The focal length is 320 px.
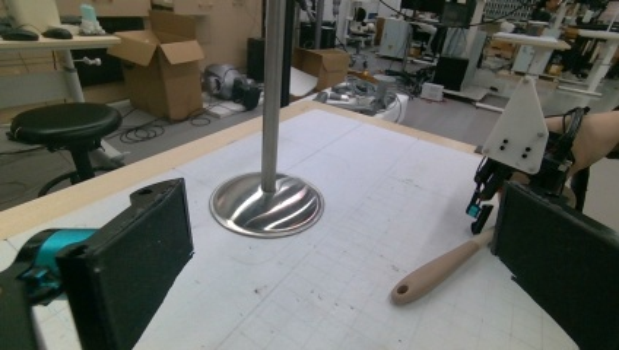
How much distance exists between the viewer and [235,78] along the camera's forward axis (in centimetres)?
270.5

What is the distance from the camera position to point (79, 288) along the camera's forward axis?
0.181 ft

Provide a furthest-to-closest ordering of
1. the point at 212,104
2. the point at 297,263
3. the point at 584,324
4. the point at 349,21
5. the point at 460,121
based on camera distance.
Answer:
the point at 349,21
the point at 460,121
the point at 212,104
the point at 297,263
the point at 584,324

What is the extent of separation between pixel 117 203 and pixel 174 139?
5.942ft

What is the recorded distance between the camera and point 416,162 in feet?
1.954

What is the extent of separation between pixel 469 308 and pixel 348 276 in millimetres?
122

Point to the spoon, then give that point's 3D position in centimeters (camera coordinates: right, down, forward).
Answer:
(440, 269), at (13.4, 9.6, 32.4)

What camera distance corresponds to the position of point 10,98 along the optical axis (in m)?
1.714

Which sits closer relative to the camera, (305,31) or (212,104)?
(212,104)

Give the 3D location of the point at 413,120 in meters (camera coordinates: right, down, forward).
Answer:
(0.949, -0.502, 2.887)

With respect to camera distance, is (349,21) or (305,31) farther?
(349,21)

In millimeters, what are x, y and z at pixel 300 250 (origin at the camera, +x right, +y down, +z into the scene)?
(-11, 84, 357)

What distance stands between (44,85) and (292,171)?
2.003 meters

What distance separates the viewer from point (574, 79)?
3.805m

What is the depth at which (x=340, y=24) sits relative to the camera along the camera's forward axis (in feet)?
12.691

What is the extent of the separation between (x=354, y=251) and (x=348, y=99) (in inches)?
72.98

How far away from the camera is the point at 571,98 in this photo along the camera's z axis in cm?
359.0

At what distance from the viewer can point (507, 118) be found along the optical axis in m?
0.298
